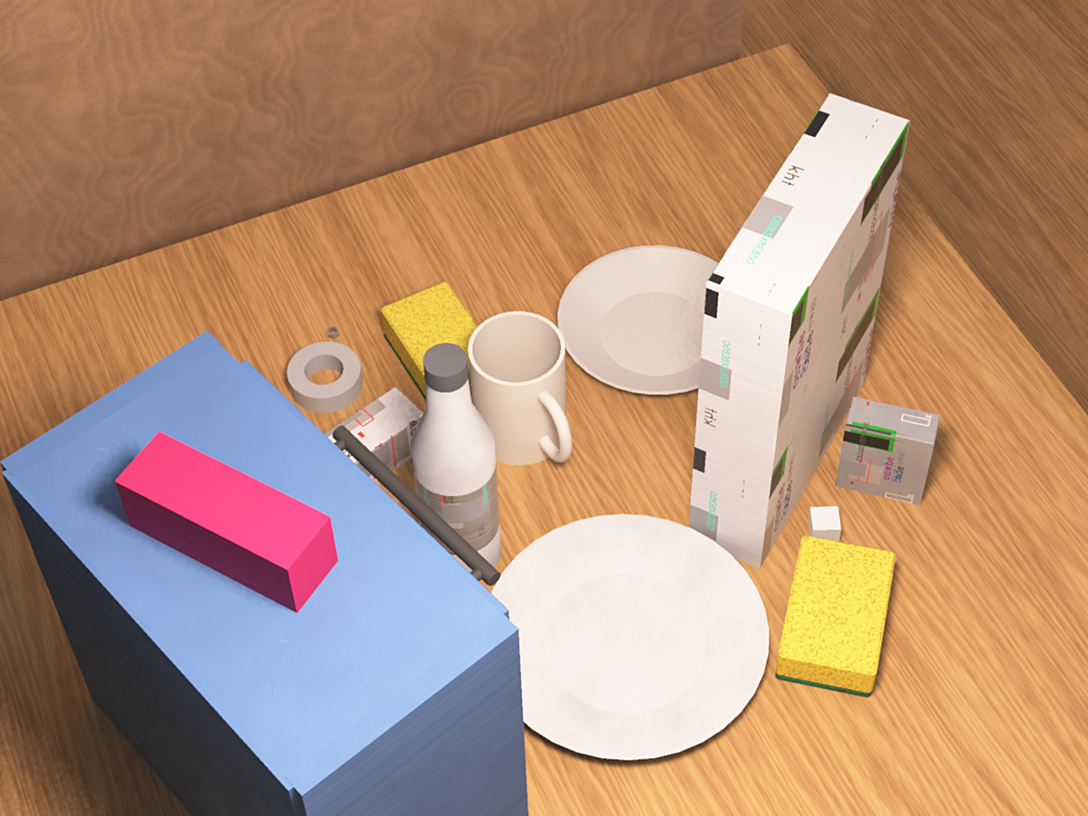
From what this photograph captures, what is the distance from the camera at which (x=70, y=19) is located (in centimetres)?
161.8

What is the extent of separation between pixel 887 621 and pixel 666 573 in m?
0.168

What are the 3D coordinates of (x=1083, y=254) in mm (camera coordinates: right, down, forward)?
(736, -210, 2661)

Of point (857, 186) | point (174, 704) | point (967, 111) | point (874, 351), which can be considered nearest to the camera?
point (174, 704)

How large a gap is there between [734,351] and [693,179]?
0.465 metres

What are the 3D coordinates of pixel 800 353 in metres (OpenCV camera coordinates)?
(0.173, -0.037, 1.316)

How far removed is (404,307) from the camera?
5.256 feet

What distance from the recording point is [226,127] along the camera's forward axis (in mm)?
1777

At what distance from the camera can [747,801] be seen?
4.470 feet

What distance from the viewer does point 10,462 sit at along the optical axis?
47.47 inches

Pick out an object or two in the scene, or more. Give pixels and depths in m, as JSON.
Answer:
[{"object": "box", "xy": [792, 325], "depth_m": 1.263}]

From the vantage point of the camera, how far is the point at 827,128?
1352 millimetres

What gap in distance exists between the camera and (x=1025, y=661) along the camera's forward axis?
1428 mm

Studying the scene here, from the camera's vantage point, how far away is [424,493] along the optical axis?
4.593 feet

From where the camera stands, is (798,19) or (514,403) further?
(798,19)

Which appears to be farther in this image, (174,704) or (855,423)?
(855,423)

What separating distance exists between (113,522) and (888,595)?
0.574m

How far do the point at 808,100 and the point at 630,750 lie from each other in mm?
703
